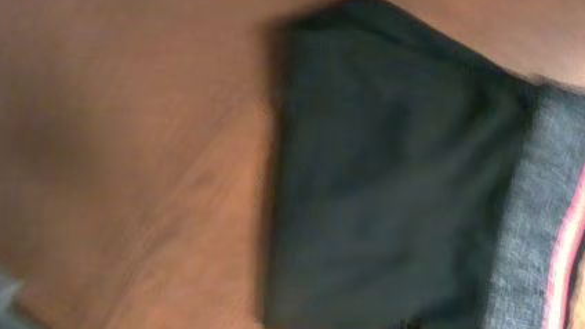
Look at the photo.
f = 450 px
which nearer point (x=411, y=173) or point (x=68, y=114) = point (x=411, y=173)
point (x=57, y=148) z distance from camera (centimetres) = 37.7
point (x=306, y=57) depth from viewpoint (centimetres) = 32.3
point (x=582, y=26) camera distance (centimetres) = 28.0
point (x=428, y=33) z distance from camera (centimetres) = 30.3
